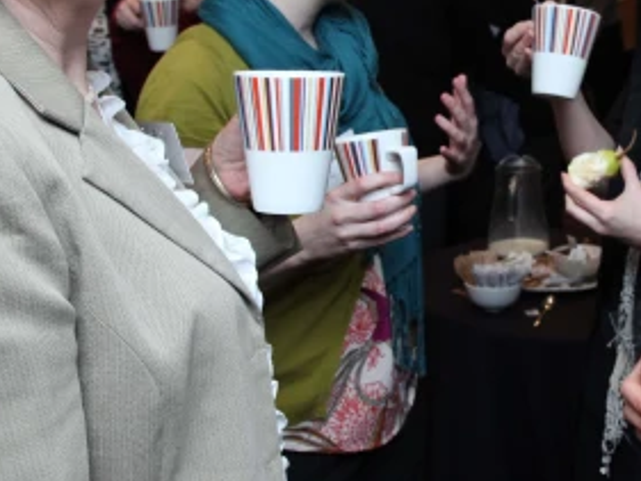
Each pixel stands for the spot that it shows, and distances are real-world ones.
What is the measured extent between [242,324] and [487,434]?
1957mm

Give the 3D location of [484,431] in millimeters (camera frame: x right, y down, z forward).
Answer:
(426, 493, 2891)

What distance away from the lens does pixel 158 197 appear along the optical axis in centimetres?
102

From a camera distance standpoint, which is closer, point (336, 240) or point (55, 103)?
point (55, 103)

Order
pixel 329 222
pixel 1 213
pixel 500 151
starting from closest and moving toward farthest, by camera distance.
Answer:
1. pixel 1 213
2. pixel 329 222
3. pixel 500 151

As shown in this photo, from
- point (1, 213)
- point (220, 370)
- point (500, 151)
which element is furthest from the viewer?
point (500, 151)

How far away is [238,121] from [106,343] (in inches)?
29.9

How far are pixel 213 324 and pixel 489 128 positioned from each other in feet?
12.2

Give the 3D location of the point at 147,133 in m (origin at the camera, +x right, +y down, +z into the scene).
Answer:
(-0.20, -0.13, 1.40)

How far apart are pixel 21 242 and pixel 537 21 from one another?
1319mm

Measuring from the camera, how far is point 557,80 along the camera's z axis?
1971mm

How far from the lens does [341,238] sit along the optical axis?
5.54 feet

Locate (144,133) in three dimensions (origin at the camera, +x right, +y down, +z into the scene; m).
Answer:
(-0.20, -0.13, 1.36)

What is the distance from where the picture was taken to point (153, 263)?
37.9 inches

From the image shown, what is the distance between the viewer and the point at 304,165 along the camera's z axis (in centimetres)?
154

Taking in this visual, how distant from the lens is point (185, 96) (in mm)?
1876

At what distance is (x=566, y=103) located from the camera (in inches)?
82.8

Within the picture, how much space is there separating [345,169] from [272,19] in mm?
365

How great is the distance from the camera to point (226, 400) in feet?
3.33

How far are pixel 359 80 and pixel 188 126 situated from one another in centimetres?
35

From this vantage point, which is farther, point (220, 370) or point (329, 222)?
point (329, 222)

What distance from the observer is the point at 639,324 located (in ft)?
5.96

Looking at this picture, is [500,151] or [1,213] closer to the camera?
[1,213]
